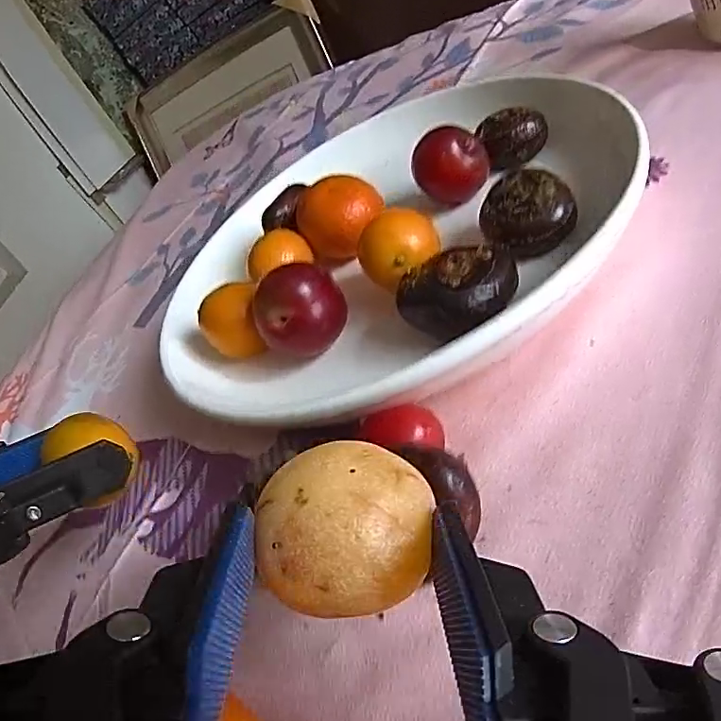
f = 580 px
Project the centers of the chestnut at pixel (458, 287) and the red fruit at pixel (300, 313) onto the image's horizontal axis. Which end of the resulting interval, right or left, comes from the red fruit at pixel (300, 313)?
left
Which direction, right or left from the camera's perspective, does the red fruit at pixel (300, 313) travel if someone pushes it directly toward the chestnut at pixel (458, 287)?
right
